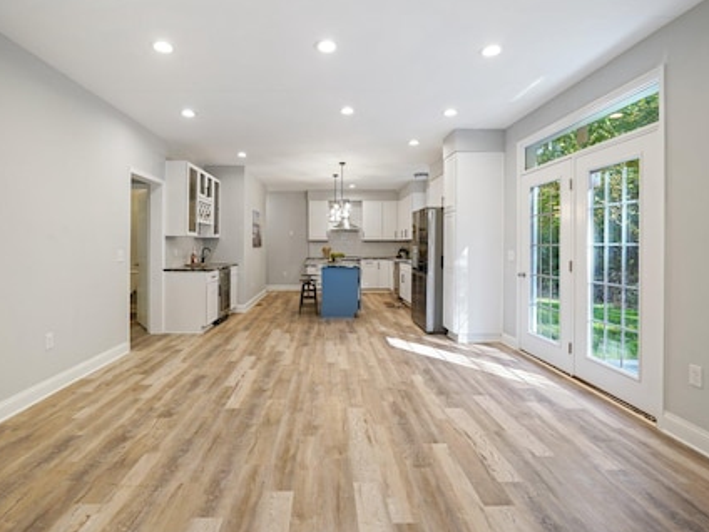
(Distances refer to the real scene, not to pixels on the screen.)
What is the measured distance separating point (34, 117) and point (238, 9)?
6.14 feet

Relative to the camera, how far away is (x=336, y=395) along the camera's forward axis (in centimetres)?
327

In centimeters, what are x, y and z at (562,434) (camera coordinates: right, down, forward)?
(130, 105, 272)

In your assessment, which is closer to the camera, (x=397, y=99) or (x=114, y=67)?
(x=114, y=67)

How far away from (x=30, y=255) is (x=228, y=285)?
3774mm

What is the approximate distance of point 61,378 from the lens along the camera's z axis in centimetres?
320

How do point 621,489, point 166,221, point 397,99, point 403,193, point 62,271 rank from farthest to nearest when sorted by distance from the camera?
point 403,193 > point 166,221 > point 397,99 > point 62,271 > point 621,489

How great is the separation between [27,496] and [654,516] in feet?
9.50

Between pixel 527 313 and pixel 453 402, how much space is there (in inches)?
76.8

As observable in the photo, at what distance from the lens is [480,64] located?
125 inches

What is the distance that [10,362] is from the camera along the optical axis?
268 centimetres

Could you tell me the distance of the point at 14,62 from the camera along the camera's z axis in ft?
8.35

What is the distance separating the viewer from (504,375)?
389 centimetres

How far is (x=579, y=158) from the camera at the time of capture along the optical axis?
3.64 metres

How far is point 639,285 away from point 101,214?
4645 mm

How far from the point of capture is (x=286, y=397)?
321 cm

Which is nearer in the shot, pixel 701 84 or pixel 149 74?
pixel 701 84

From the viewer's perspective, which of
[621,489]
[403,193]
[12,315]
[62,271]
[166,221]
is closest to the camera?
[621,489]

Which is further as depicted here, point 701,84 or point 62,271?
point 62,271

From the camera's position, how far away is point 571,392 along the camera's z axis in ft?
11.5

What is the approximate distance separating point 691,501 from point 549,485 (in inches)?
24.4

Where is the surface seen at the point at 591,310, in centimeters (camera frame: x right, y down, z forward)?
(200, 35, 361)

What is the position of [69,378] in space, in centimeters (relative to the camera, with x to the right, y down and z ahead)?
(-249, 96, 332)
